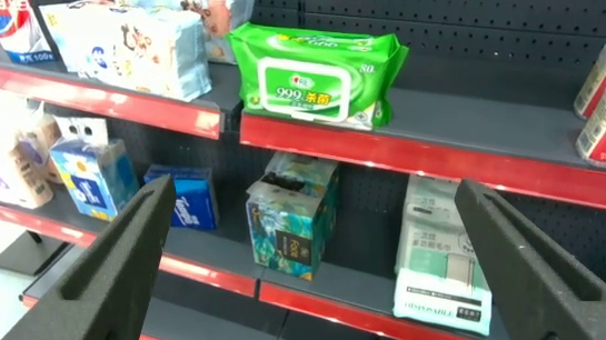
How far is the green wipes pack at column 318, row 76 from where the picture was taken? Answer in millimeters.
I'd estimate 422 mm.
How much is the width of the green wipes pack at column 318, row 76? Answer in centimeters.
It's about 10.8 cm across.
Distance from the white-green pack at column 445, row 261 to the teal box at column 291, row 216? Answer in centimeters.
Just about 31.2 cm.
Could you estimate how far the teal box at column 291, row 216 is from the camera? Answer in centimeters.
I'd say 64.6 cm.
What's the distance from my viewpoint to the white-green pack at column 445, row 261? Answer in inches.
Maybe 27.6 in.
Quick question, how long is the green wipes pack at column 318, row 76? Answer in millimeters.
About 185 mm.
